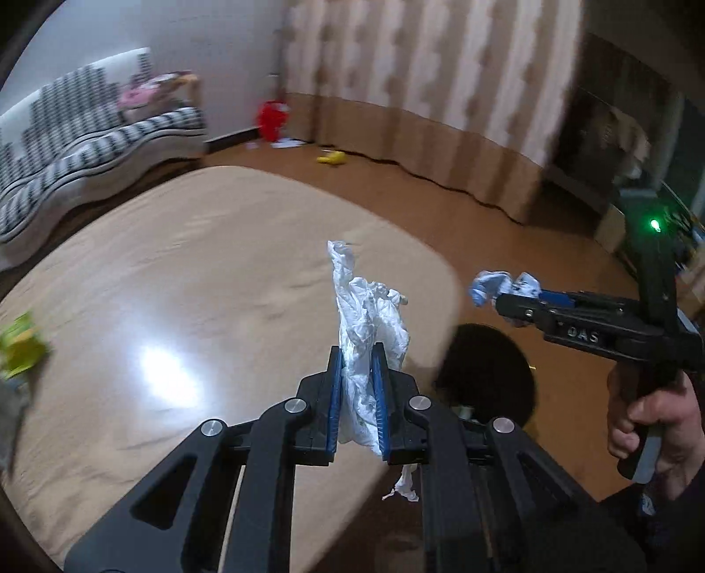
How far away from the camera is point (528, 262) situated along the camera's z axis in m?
1.158

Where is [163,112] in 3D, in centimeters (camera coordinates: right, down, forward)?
(-84.3, -76.9, 78.9)

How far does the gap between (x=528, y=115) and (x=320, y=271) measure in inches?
63.28

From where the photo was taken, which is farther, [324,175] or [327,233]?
[324,175]

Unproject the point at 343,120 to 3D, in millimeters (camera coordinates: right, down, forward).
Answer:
(-70, -1186, 1684)

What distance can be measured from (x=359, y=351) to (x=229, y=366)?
12.0 centimetres

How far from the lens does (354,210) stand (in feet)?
1.183

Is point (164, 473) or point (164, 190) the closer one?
point (164, 473)

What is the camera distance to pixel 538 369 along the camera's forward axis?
719 millimetres

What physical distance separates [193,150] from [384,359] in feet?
3.848

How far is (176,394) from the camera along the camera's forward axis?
0.155 meters

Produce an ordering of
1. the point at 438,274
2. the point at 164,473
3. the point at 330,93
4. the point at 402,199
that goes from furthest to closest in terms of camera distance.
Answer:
the point at 330,93 → the point at 402,199 → the point at 438,274 → the point at 164,473

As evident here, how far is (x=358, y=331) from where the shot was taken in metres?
0.122

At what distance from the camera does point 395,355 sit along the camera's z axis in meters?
0.123

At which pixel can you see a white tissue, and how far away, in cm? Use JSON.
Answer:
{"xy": [366, 326], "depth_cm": 12.5}

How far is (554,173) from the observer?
2.077 meters

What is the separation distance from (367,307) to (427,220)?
1241 millimetres

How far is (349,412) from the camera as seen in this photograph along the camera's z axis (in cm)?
10.4
